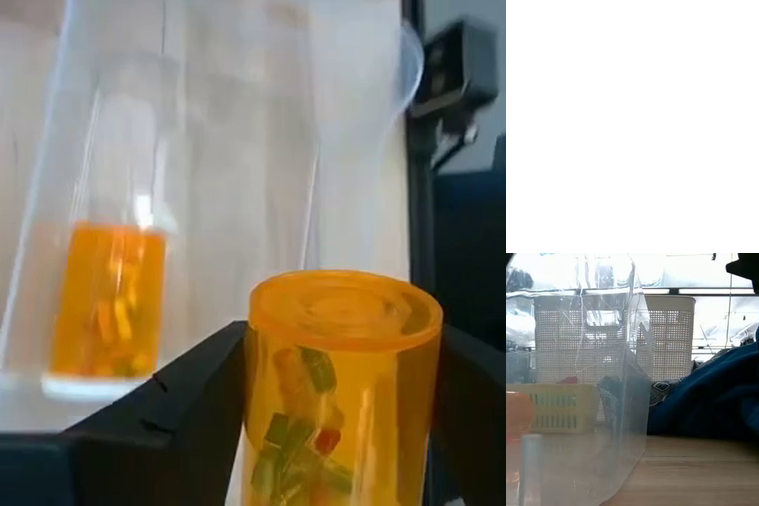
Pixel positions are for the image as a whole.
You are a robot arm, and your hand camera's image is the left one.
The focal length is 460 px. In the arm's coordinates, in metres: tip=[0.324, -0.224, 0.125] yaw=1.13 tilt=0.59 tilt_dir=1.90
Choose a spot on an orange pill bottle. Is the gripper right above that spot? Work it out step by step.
Orange pill bottle: at (337, 380)
Going straight down, the gripper lands at: (202, 307)
Offset right in the picture ≈ -0.018 m, after correcting for the viewing angle (in raw pixels, the point is right of the landing spot)
Offset up in the picture ≈ -0.004 m
Picture right, in the arm's axes = (cos(yaw), sin(yaw)) = (cos(1.13), sin(1.13)) = (0.427, 0.904)
Picture up, in the arm's axes = (-sin(yaw), cos(yaw)) = (-0.904, 0.427)
Move = offset right × picture right + offset up × picture up = -0.018 × (0.427, 0.904) + (-0.004) × (-0.904, 0.427) = (-0.004, -0.018) m
Target = tip + move = (0.324, -0.224) + (-0.004, -0.018) = (0.320, -0.242) m
Length of the move = √((-0.004)² + (-0.018)²) = 0.018 m
Lined up (within 0.02 m)? 0.018 < 0.02, so yes
